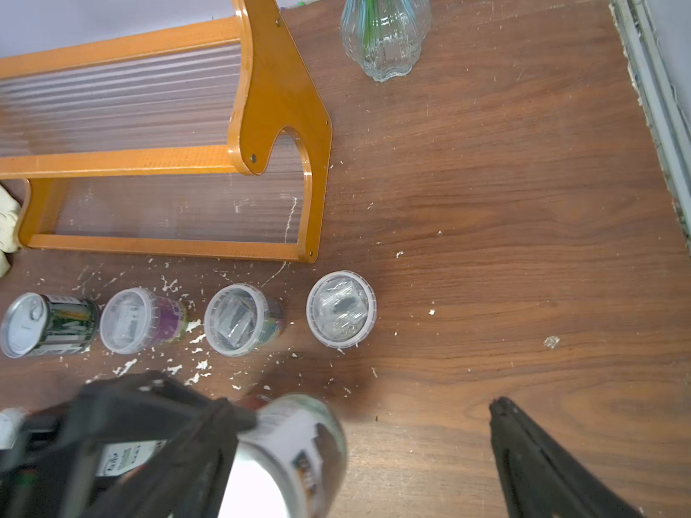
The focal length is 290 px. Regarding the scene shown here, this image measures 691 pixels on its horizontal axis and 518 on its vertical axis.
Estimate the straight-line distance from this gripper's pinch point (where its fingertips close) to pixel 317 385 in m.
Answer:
0.26

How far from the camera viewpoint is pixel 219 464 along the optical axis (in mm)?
92

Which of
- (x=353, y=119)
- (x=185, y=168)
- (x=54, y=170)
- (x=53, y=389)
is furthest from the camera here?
(x=53, y=389)

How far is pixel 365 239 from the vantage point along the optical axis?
14.16 inches

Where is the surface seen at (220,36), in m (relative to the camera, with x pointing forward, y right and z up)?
(0.272, -0.116, 0.194)

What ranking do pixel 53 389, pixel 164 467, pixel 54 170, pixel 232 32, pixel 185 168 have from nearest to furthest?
pixel 164 467 < pixel 185 168 < pixel 232 32 < pixel 54 170 < pixel 53 389

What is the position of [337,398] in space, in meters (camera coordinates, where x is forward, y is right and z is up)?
(0.330, -0.008, -0.145)

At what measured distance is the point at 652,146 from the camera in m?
0.29

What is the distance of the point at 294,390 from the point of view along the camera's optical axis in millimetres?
345

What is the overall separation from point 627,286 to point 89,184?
76.3 cm

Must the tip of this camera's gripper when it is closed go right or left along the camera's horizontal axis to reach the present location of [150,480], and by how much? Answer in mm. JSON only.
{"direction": "left", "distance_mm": 48}

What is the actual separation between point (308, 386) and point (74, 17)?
715mm

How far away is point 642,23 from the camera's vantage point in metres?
0.32

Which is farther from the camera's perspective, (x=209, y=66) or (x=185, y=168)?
(x=209, y=66)

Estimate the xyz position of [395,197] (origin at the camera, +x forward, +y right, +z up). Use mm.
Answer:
(360, 64, 73)

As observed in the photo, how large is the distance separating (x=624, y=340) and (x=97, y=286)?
67.0cm

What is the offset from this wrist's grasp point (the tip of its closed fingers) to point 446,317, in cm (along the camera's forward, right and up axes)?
(22.0, 10.7, -1.1)

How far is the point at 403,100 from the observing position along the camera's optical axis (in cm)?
38.6

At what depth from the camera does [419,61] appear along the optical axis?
1.285 ft

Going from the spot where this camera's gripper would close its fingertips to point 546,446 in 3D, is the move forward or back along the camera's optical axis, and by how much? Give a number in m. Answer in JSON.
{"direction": "back", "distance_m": 0.027}

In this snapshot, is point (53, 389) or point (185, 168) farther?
point (53, 389)

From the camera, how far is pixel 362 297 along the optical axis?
28.3 centimetres

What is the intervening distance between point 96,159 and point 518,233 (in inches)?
16.84

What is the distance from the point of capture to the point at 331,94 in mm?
419

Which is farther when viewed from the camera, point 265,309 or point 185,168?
point 265,309

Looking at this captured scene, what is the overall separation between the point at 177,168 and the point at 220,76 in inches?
3.61

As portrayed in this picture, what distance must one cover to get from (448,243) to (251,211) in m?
0.26
